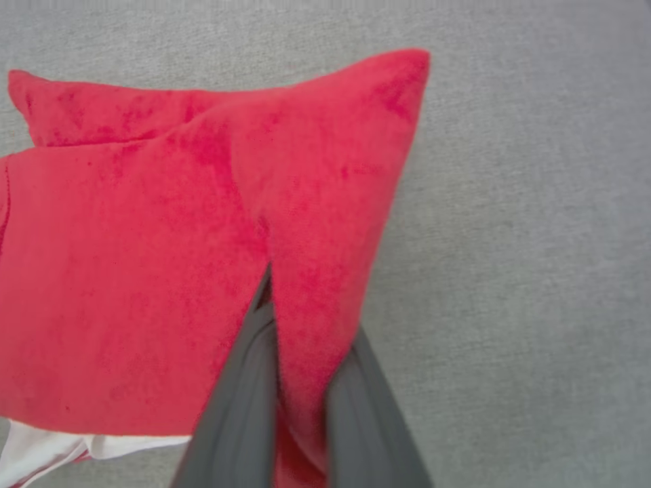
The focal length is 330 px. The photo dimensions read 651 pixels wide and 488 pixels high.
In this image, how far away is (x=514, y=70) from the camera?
18.1 cm

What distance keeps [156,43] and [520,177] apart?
21.9cm

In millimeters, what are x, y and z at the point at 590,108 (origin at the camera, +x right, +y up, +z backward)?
(137, 70, -176)

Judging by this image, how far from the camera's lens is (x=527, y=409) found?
0.496 feet

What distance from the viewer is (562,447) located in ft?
0.485

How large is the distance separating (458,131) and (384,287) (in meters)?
0.089

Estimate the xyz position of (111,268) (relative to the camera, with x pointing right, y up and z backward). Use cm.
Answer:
(-10.4, -1.2, -15.1)

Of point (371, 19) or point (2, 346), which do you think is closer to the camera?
point (2, 346)

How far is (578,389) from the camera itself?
5.97 inches

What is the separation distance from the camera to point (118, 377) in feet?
0.464

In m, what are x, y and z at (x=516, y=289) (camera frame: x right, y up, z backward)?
(0.088, -0.021, -0.159)

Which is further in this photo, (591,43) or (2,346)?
(591,43)

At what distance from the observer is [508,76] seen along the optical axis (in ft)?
0.592

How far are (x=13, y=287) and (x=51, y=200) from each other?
4.9 cm

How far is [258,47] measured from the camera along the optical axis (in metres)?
0.186

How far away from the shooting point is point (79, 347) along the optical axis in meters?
0.146

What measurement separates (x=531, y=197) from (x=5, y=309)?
273 mm

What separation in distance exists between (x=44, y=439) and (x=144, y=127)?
16.7cm

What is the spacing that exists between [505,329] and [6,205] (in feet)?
0.868

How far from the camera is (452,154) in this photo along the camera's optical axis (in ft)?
0.562
